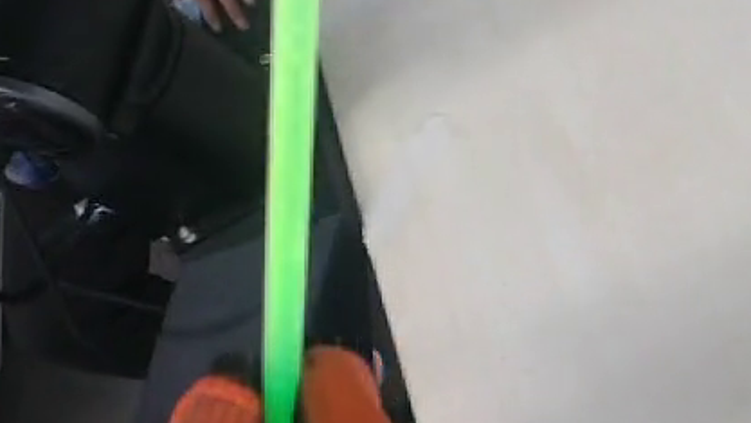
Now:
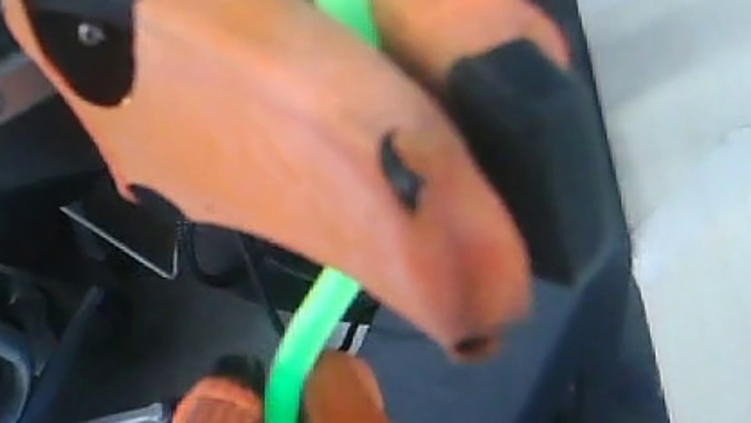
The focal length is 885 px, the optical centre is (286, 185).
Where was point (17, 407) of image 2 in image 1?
out of view
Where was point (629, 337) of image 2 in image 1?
[372, 299]
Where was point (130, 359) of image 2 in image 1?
out of view
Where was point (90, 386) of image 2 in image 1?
out of view
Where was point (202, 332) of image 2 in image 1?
out of view
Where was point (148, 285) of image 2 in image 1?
out of view
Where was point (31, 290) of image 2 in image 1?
out of view
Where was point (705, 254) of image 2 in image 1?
[415, 216]
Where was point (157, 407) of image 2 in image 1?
out of view
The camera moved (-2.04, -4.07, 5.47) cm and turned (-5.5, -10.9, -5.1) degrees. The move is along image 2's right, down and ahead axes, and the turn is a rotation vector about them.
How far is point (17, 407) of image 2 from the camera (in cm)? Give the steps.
Same point in image 1: out of view, so can't triangulate
Depth ≈ 186.4 cm
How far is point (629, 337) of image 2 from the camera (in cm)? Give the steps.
Same point in image 1: (372, 299)
Lens distortion: small
Without the rotation = (372, 299) rotated by (5.5, 10.9, 5.1) degrees = (539, 231)
Shift in y = 231 − 337 = -106 px
Pixels from centre = 231 − 185 = 46 px
Depth = (focal length × move down − pixels from centre × move ahead) ÷ shift = (885 × (-4.07) − 46 × 5.47) ÷ (-106) = (-3601.95 − 251.62) ÷ (-106) = -3853.57 ÷ (-106) = 36.4 cm
